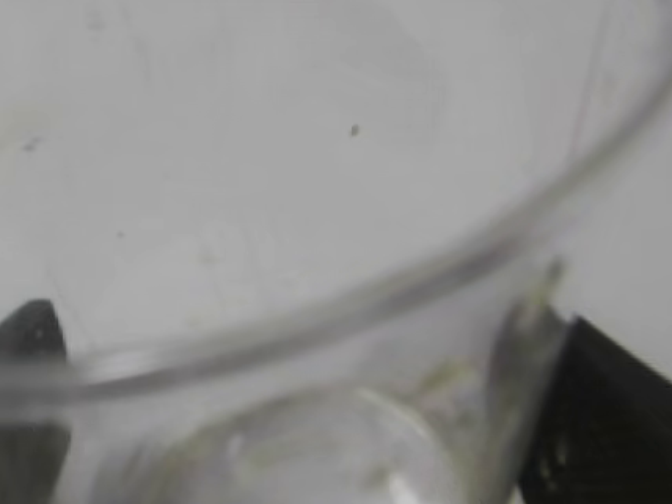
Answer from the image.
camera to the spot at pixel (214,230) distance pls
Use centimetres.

approximately 17.0 cm

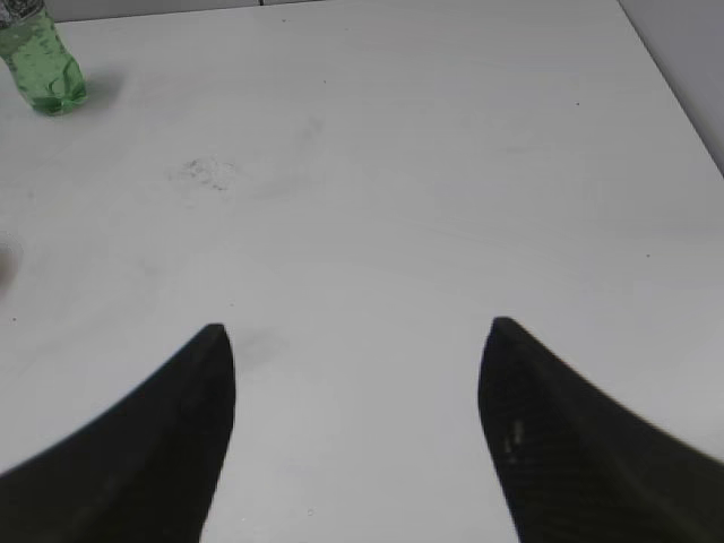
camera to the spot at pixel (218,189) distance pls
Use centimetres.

approximately 47.0 cm

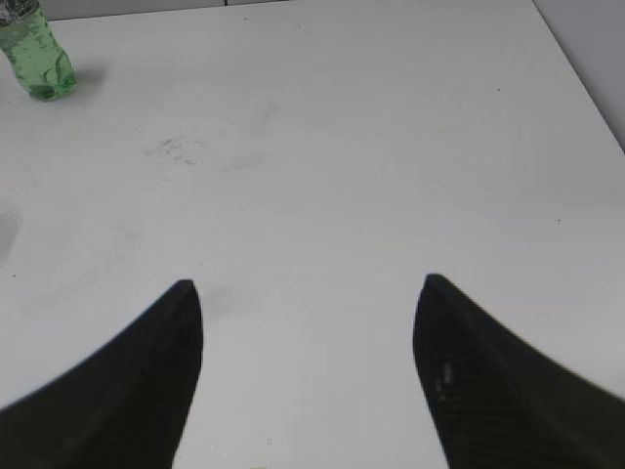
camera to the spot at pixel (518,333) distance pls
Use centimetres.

approximately 34.4 cm

